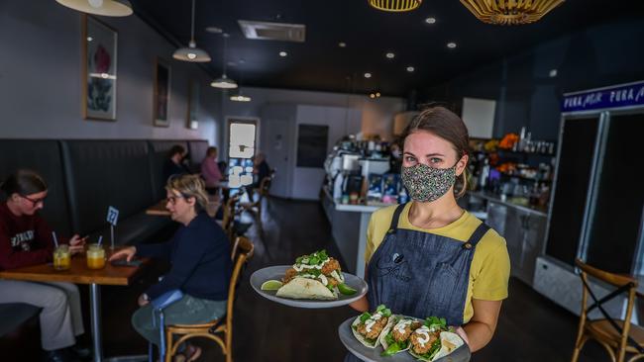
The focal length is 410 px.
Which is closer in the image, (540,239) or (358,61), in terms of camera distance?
(540,239)

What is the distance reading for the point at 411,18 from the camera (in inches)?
203

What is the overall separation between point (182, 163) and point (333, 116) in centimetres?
543

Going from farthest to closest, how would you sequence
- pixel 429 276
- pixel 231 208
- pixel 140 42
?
pixel 140 42
pixel 231 208
pixel 429 276

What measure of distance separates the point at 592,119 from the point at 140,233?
4.94 m

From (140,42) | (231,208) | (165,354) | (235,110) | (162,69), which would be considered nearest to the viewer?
(165,354)

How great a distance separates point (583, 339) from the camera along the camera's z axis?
2869 mm

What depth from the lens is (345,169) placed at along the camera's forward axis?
6277mm

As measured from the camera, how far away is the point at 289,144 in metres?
11.7

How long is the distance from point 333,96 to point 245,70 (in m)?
3.69

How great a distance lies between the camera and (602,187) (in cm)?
394

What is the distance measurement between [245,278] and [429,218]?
3.77 metres

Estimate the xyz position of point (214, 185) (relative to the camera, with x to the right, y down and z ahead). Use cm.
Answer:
(-197, 8, 754)

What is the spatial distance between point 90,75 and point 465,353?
469cm

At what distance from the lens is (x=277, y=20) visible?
5.61 meters

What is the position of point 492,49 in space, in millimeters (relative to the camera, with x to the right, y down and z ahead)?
(2734, -2100, 6594)

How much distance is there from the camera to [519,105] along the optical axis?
6.61m

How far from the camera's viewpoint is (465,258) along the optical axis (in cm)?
120

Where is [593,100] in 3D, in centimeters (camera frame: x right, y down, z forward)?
(267, -79, 405)

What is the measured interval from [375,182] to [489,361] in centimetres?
229

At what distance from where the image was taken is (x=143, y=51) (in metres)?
6.02

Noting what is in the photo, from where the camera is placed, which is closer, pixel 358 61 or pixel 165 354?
pixel 165 354

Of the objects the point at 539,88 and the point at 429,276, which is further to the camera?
the point at 539,88
